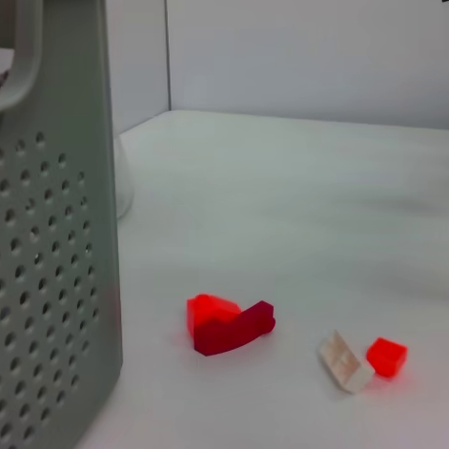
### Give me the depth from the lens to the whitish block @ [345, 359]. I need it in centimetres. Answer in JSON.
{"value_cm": 29.3}

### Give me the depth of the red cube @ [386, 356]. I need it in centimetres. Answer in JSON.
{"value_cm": 29.4}

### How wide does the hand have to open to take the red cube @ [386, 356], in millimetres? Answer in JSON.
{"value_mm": 19}

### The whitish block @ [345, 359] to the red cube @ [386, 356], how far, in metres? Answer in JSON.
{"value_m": 0.021}

